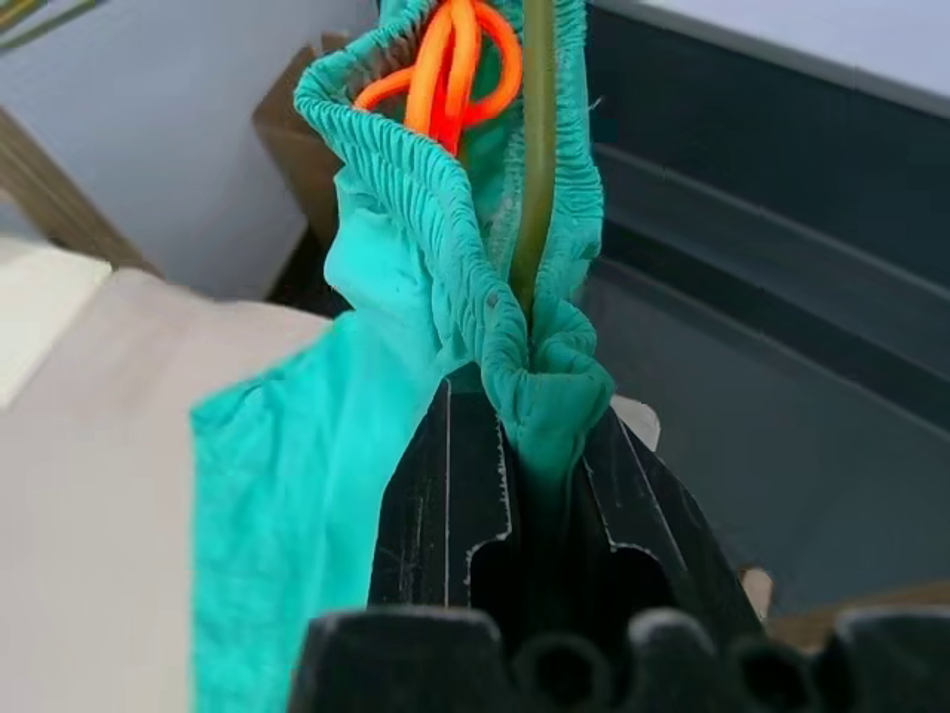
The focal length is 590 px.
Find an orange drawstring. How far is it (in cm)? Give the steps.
Pixel: (453, 60)
Edges: (417, 50), (492, 118)
Span in the image = √((492 − 417)² + (118 − 50)²) = 101 px
True span ≈ 2.0 cm
Distance from the camera = focal length × true span ÷ span in the image = 590 × 2.0 ÷ 101 = 11.7 cm
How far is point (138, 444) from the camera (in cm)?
35.4
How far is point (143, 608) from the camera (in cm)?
30.4
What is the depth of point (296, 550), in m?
0.299
